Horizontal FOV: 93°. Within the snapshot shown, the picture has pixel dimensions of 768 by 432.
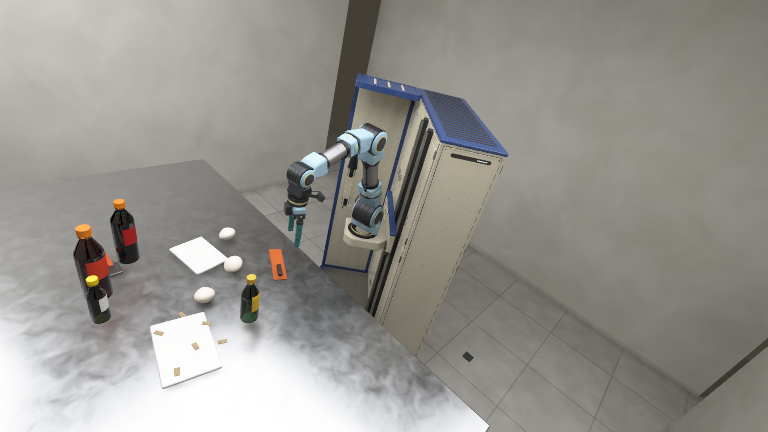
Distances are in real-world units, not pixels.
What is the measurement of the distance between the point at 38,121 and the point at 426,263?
2.322m

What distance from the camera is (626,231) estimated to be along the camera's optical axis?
8.432 feet

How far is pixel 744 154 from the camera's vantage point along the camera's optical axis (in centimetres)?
207.6

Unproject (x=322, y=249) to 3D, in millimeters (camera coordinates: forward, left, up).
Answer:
(2928, 495, -270)

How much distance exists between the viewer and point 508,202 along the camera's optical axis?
311.0 centimetres

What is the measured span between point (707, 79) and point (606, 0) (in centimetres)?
77.1

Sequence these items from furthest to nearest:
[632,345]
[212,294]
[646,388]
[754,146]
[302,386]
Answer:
[632,345] → [646,388] → [754,146] → [212,294] → [302,386]

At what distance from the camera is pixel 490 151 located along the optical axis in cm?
130.4

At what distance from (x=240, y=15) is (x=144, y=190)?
5.181 ft

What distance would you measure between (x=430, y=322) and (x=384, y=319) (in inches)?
8.95

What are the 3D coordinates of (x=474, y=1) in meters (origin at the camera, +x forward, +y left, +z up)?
(2.878, -0.716, 1.698)

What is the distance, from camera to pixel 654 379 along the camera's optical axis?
2585 mm

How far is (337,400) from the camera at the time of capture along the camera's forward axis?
1034 mm

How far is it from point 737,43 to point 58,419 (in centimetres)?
324.4

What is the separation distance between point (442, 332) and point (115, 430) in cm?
195.5

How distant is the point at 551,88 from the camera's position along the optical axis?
2663 mm

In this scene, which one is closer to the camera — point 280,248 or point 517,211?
point 280,248

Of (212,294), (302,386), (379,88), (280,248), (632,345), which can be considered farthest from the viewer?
(632,345)

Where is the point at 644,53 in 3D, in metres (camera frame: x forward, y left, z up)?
(2.260, -1.620, 1.010)

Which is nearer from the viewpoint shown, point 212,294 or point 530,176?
point 212,294

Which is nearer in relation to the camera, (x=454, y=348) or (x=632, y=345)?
(x=454, y=348)

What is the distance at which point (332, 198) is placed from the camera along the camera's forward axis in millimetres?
3631

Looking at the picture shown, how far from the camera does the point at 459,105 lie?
1.786m
